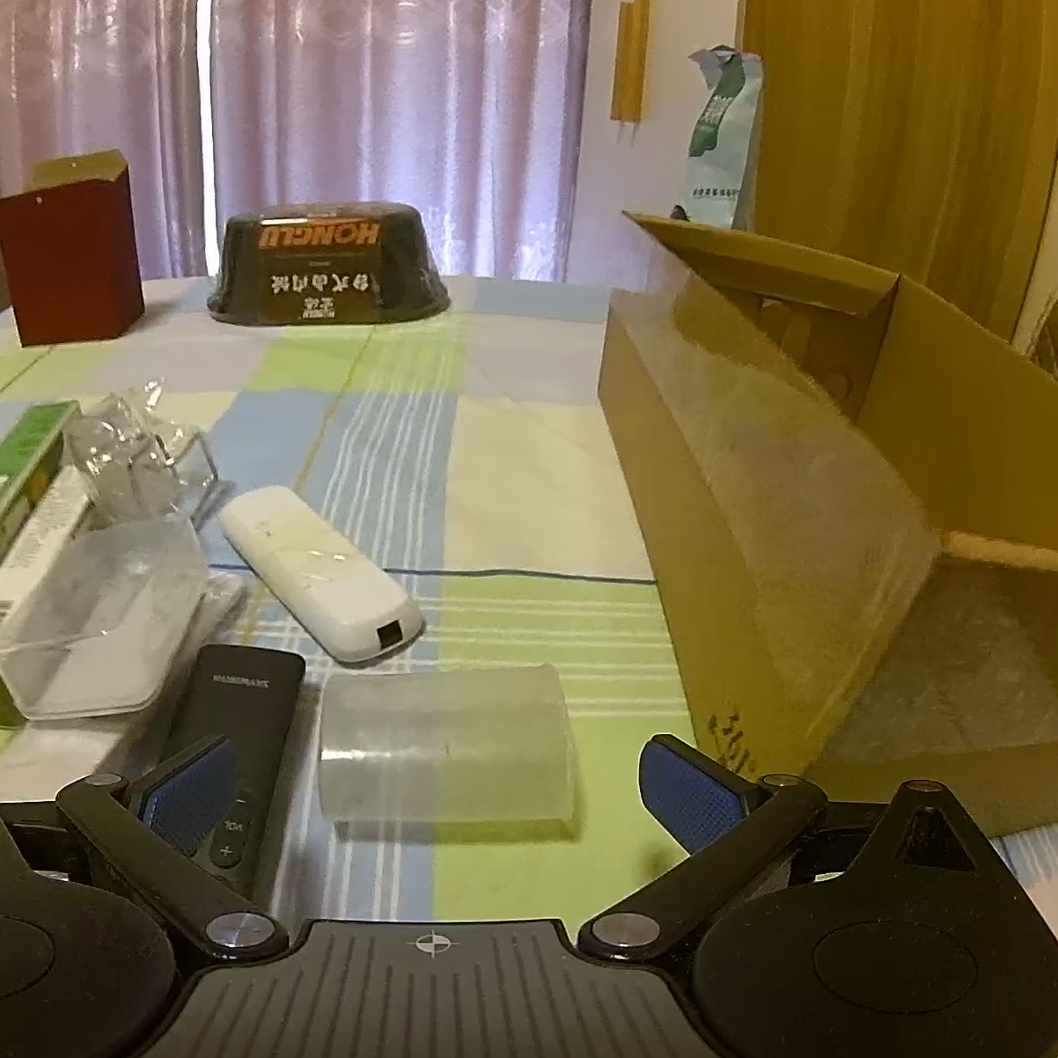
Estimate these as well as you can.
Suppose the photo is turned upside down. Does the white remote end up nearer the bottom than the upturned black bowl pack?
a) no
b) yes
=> a
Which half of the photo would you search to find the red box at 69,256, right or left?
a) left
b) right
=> a
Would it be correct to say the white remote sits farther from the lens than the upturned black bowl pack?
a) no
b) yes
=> a
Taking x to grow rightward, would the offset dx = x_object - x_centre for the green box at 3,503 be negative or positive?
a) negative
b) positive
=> a
